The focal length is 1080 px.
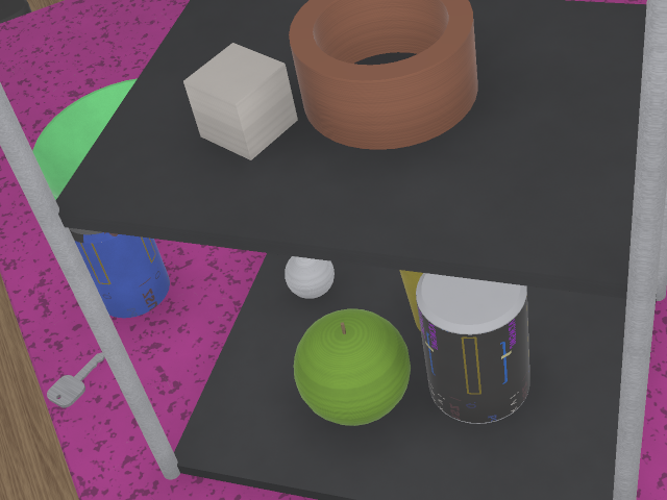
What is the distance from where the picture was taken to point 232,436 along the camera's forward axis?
0.794 metres

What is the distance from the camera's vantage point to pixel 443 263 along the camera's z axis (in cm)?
53.4

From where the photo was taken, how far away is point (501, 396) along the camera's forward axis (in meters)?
0.744

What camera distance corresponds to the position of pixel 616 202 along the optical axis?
543 millimetres

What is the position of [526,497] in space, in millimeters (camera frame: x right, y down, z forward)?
(130, 167, 722)

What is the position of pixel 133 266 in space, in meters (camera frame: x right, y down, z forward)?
(-0.159, 0.013, 0.863)

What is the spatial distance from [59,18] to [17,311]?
0.450m

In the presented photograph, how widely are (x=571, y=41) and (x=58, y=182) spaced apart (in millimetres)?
546

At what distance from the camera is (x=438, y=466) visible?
2.459 feet

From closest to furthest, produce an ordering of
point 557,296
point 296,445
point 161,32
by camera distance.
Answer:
point 296,445 < point 557,296 < point 161,32

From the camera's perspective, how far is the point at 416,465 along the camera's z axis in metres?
0.753

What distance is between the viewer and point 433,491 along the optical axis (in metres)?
0.737

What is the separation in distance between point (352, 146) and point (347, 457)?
0.263 meters

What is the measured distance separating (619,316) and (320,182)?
1.092 ft

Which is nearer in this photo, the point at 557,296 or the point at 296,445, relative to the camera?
the point at 296,445

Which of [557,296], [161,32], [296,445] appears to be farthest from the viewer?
[161,32]

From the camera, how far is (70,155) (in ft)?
3.417

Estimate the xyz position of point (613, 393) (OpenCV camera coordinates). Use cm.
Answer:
(20.1, 10.3, 76.8)

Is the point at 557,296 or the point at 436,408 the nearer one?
the point at 436,408

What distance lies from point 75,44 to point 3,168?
203mm

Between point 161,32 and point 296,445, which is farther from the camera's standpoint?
point 161,32

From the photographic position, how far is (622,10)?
653mm

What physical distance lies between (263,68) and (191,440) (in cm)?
32.0
